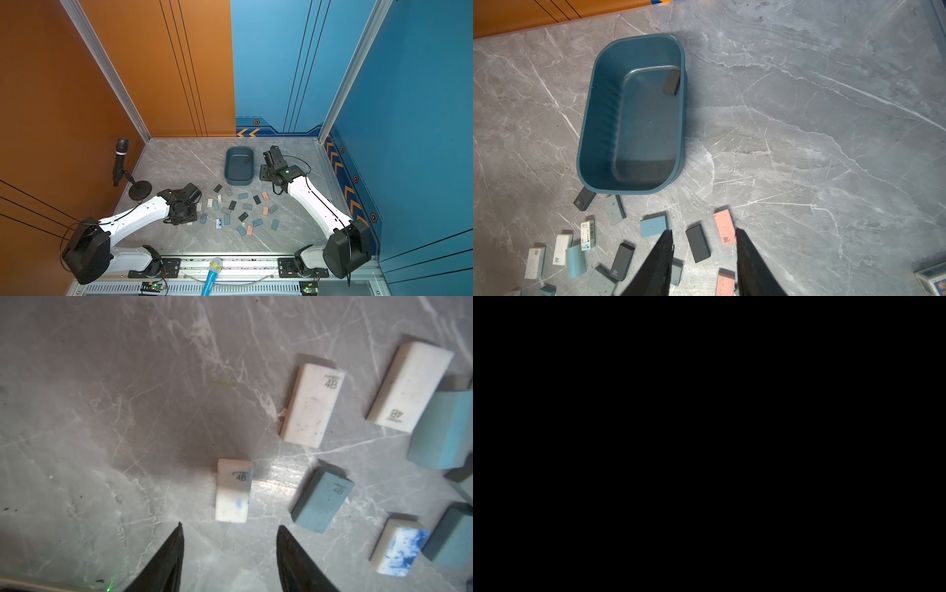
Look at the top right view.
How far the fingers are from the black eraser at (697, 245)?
184 mm
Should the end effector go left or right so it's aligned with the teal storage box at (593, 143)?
left
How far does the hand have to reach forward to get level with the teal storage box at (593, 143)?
186 mm
